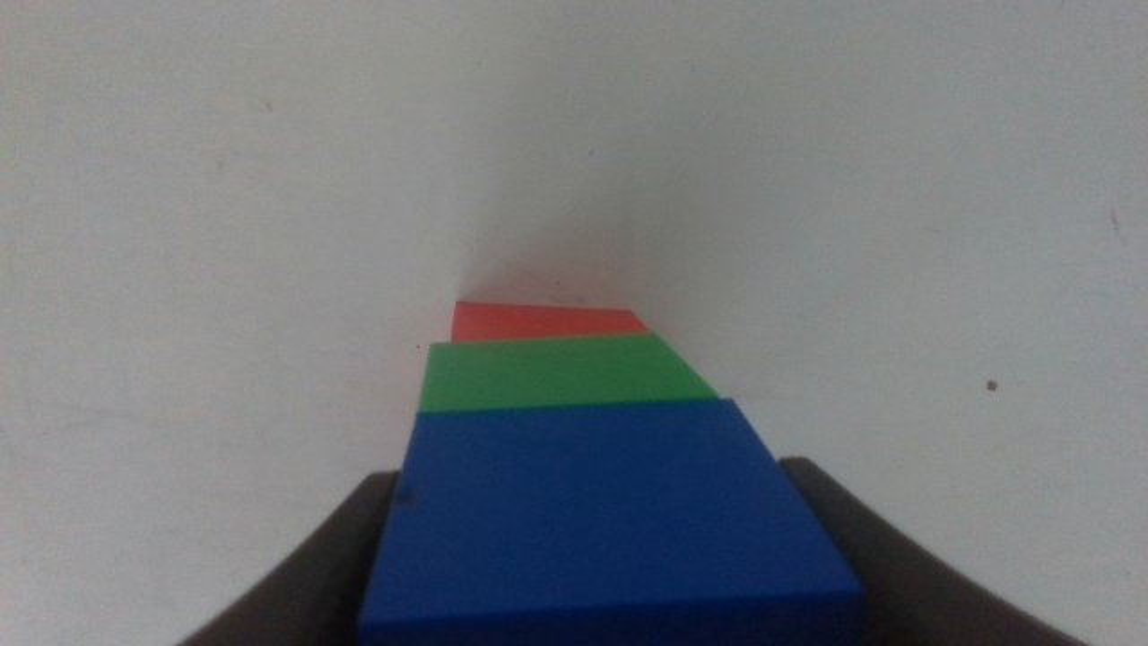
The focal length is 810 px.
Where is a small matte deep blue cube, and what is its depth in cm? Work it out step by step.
Position in the image: (600, 523)
Edges: (389, 525), (816, 521)
Size in pixels = sqrt((816 - 389)**2 + (525 - 521)**2) = 427 px
Real size ~ 5.1 cm
Depth = focal length * real size / size in pixels = 810 * 5.1 / 427 = 9.7 cm
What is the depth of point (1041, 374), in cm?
24.6
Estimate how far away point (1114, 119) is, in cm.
23.3
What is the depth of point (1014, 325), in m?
0.24
